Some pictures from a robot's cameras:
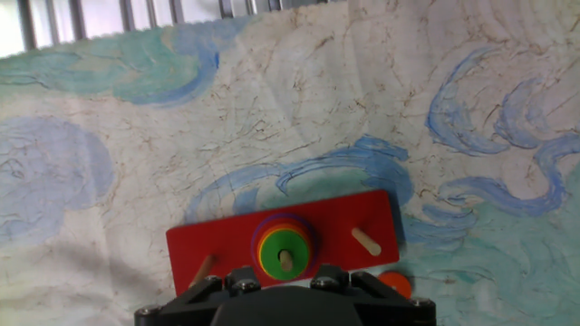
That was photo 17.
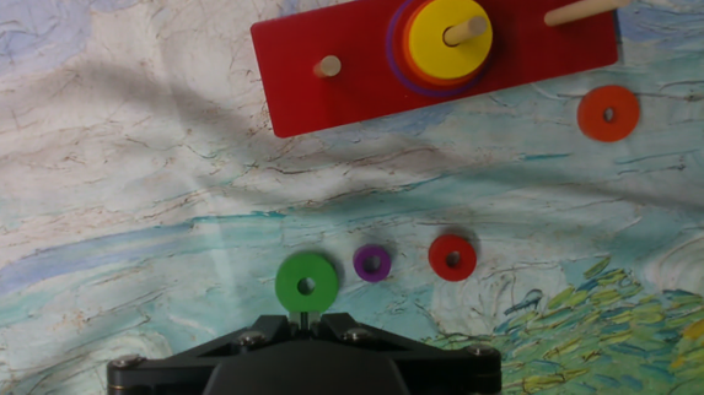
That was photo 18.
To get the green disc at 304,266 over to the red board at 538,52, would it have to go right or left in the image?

right

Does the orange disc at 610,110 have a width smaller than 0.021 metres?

no

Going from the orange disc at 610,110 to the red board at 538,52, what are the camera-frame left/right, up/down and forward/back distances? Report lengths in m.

left 0.043 metres, up 0.029 metres, back 0.013 metres

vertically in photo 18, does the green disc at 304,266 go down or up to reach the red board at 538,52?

up

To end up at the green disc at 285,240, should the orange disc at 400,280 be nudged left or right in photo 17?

left

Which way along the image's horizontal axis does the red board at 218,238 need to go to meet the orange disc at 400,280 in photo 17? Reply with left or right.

right

